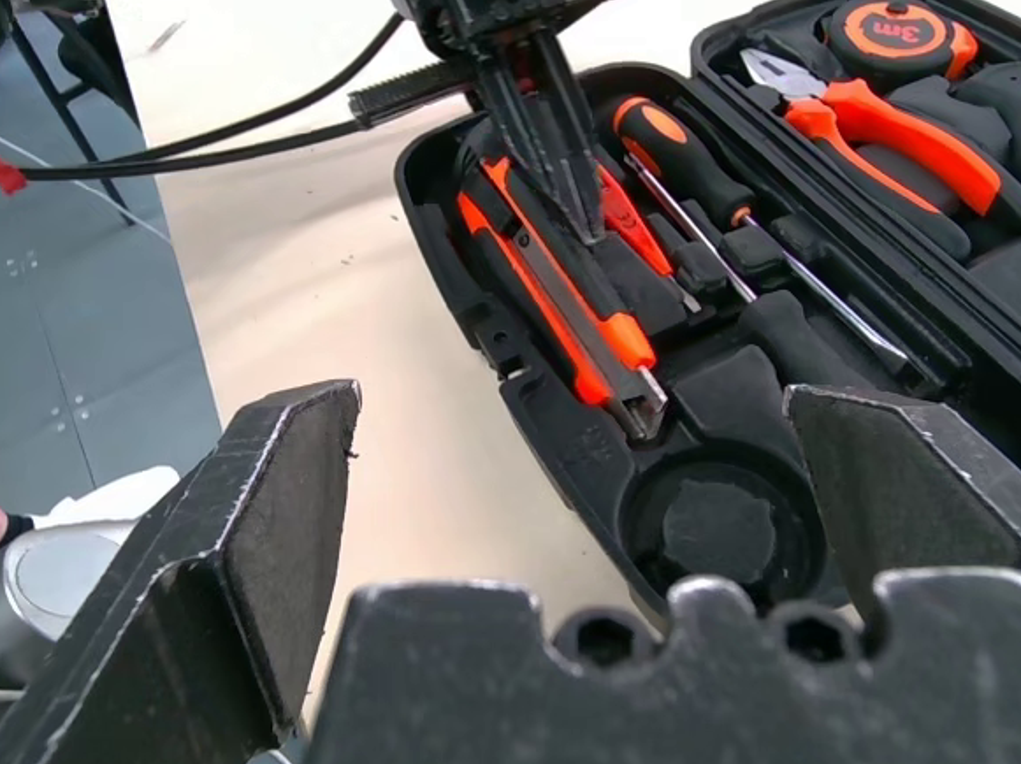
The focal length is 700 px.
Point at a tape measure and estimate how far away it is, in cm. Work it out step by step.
Position in the image: (890, 39)
Edge pixels: (838, 9), (952, 78)
Size in pixels = √((952 - 838)² + (78 - 9)²) = 133 px
True size ≈ 6.3 cm
Depth = focal length × true size / size in pixels = 700 × 6.3 / 133 = 33.2 cm
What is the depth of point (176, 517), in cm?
6.2
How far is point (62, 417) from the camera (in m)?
1.242
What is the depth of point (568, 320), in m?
0.247
